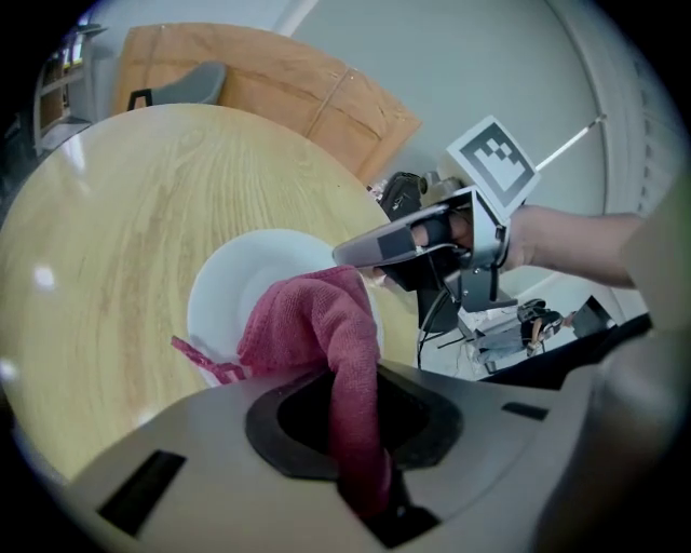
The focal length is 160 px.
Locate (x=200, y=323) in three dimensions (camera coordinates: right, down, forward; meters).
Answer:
(-0.089, 0.028, 0.077)

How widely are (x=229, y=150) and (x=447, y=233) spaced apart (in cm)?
28.8

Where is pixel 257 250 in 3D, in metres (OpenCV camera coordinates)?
(-0.072, -0.022, 0.120)

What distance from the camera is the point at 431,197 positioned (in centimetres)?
13.9

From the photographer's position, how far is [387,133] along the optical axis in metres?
0.622

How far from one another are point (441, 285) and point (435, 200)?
0.300ft

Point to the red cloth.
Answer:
(314, 323)

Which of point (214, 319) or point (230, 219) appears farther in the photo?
point (230, 219)

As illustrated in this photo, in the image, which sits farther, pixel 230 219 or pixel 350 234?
pixel 350 234

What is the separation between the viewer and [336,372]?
8.1 centimetres

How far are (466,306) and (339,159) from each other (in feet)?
2.929

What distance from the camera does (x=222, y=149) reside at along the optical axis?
157mm

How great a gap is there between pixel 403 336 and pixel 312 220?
0.185m

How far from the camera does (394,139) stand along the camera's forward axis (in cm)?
64.2

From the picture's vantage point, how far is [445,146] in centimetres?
77.8

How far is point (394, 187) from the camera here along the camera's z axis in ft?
3.143

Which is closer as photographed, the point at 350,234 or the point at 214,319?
the point at 214,319

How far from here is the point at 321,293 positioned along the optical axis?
99mm
